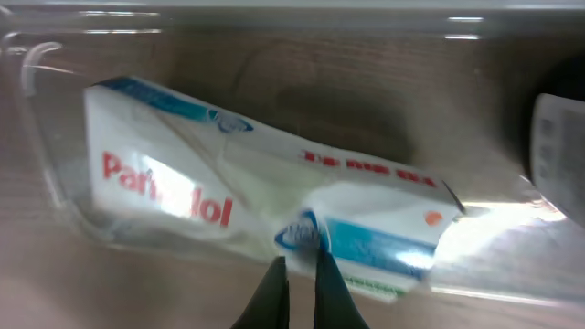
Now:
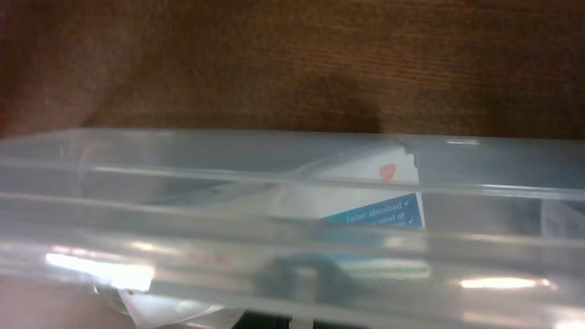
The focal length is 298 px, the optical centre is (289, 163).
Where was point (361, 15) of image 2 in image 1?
out of view
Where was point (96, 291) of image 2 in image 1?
[62, 225]
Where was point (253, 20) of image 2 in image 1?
out of view
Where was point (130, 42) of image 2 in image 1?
out of view
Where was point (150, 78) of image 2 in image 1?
out of view
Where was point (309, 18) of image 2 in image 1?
out of view
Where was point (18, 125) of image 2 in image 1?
out of view
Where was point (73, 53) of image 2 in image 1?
out of view
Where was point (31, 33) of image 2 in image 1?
out of view
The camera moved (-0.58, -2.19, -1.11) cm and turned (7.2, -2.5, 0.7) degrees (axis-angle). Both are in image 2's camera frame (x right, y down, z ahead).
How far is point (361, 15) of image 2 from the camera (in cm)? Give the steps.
In image 1: out of view, so can't triangulate
Estimated depth ≈ 10.8 cm
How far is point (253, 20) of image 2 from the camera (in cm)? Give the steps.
In image 1: out of view, so can't triangulate
Estimated depth ≈ 11.5 cm
